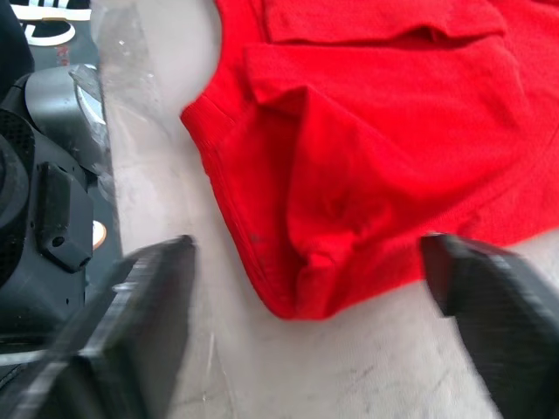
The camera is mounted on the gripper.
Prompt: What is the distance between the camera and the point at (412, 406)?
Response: Approximately 9.9 centimeters.

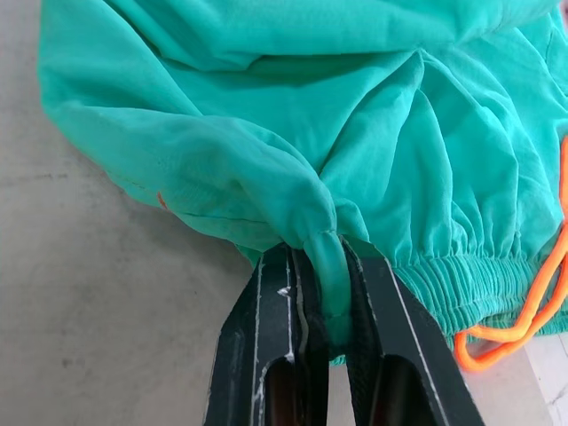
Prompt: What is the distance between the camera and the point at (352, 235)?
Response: Approximately 10.6 centimeters.

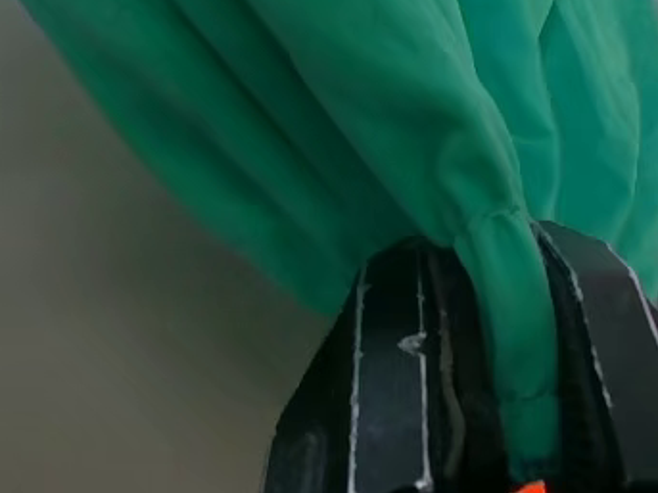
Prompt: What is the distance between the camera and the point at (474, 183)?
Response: Approximately 7.9 centimeters.

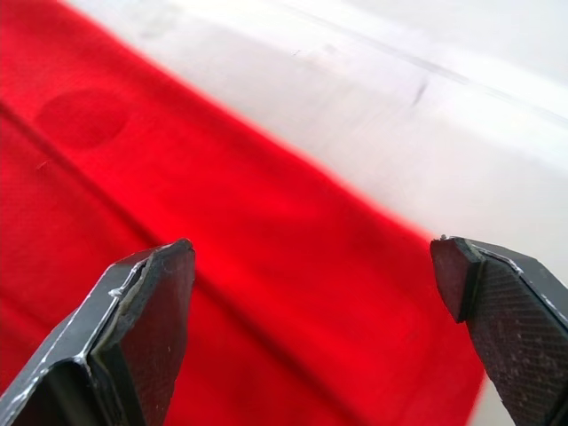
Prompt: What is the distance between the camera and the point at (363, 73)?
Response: Approximately 18.9 centimeters.

